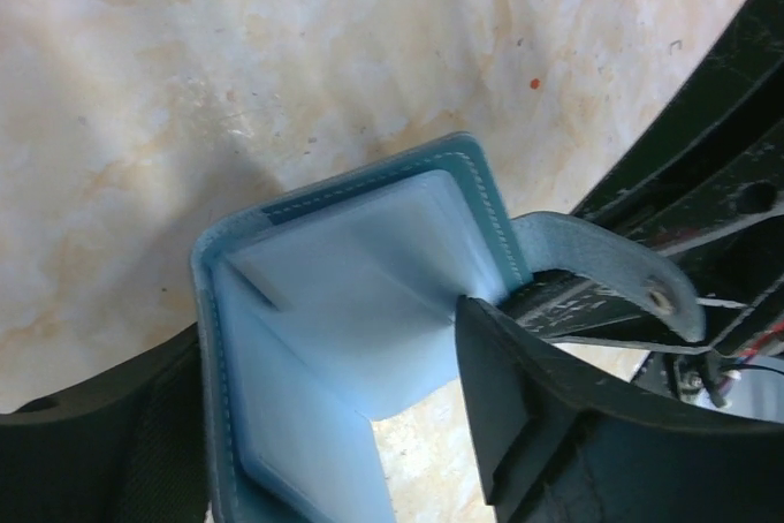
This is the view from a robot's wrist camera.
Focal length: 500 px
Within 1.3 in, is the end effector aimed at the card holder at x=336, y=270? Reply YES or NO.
YES
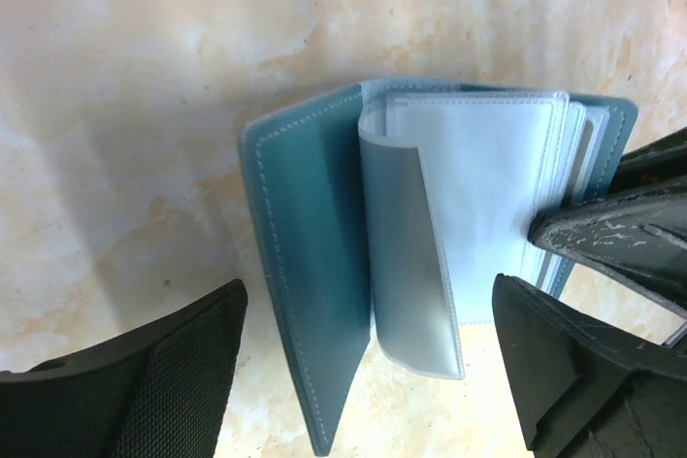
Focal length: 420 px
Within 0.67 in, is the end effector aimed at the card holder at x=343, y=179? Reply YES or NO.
NO
